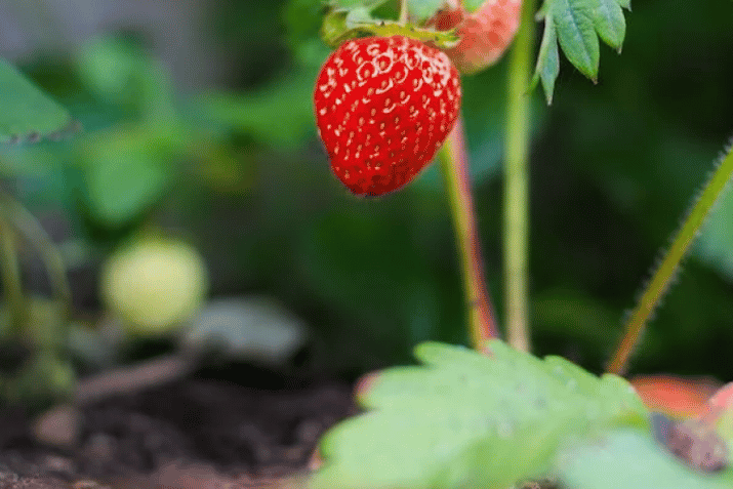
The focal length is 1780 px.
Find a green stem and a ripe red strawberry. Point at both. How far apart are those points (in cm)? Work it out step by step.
Green stem: at (519, 178), depth ≈ 33.8 cm
Ripe red strawberry: at (384, 110), depth ≈ 26.7 cm
Gap in the image plane ≈ 2.9 cm
Depth gap = 33.8 - 26.7 = 7.1 cm
Distance = sqrt(gap in the image plane^2 + depth gap^2) = sqrt(2.9^2 + 7.1^2) = 7.7 cm
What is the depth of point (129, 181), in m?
0.419
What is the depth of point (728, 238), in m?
0.410
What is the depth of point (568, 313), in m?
0.442
